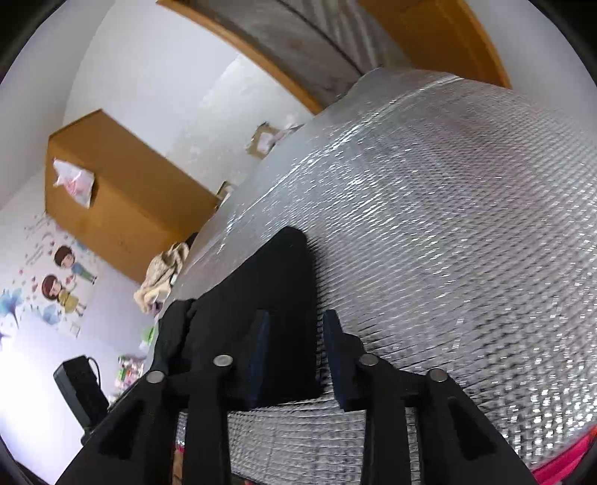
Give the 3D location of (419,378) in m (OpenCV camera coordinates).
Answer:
(0.045, 0.044, 0.067)

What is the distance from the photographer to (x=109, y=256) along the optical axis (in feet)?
4.547

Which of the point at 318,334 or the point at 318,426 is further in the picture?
the point at 318,334

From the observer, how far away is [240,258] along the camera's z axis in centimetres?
33.8

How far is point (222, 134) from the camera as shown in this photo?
4.386ft

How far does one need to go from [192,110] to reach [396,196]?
1584mm

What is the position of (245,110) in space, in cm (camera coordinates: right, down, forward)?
(-32.6, -92.6, 121.8)

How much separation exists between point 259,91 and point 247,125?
0.250 m

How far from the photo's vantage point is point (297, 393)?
130 mm

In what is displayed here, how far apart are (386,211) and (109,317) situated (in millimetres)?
1962

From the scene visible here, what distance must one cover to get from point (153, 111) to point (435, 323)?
6.079 feet

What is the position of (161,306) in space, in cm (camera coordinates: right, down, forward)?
(-74.0, 27.1, 107.8)

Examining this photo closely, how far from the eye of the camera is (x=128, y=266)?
1459 mm

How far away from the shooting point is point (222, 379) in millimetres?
68

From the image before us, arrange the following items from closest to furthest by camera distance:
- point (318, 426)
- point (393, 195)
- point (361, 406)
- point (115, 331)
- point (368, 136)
point (361, 406) → point (318, 426) → point (393, 195) → point (368, 136) → point (115, 331)

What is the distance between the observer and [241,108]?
120.4 cm

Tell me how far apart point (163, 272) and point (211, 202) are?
0.770 meters

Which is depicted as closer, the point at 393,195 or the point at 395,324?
the point at 395,324

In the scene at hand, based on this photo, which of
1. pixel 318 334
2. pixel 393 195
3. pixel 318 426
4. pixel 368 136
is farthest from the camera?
pixel 368 136

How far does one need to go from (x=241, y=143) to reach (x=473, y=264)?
157.7cm

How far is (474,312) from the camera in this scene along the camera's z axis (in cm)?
8.3

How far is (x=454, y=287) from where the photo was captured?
0.098 m

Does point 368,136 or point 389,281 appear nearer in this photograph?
point 389,281
